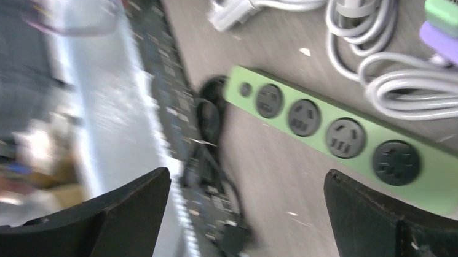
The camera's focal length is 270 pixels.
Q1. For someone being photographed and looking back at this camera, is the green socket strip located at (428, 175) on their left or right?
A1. left

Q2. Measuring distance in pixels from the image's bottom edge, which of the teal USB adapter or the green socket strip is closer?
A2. the green socket strip

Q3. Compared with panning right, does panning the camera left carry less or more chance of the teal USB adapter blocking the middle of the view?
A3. less

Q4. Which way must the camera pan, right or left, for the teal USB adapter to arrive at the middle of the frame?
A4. right

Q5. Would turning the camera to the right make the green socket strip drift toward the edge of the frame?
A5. no

